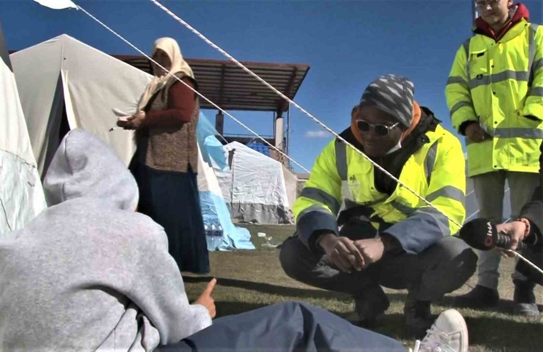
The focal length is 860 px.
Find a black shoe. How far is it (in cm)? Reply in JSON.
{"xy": [478, 298], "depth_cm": 337.3}
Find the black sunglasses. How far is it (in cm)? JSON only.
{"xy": [375, 127], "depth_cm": 329.4}
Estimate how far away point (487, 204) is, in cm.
338.7
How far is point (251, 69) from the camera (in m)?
3.435
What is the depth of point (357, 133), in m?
3.322
